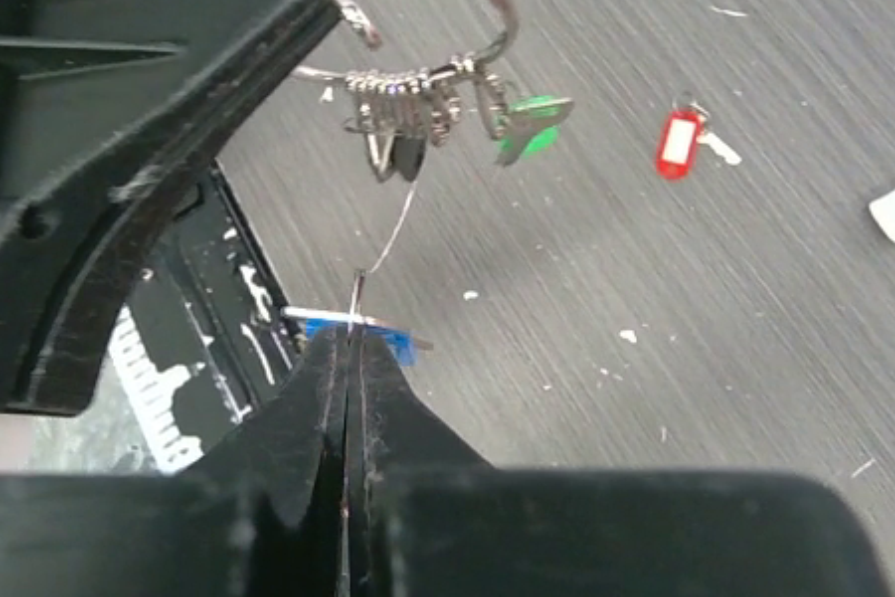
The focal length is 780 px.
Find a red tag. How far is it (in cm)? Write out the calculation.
Position in the image: (677, 150)
Endpoints: (669, 178), (689, 108)
Apparent size = sqrt((689 - 669)^2 + (178 - 108)^2) = 73 px
Actual size: about 5.2 cm
Depth = focal length * actual size / apparent size = 780 * 5.2 / 73 = 55.6 cm
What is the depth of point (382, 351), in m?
0.12
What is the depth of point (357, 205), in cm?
57.3
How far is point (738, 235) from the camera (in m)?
0.51
